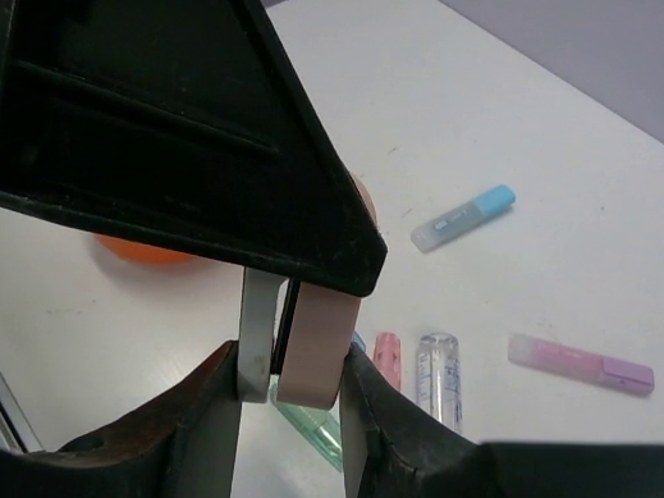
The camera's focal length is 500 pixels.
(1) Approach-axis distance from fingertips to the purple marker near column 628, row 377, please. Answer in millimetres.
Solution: 127 millimetres
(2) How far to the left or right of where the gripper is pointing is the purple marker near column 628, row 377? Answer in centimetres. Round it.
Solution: right 27 centimetres
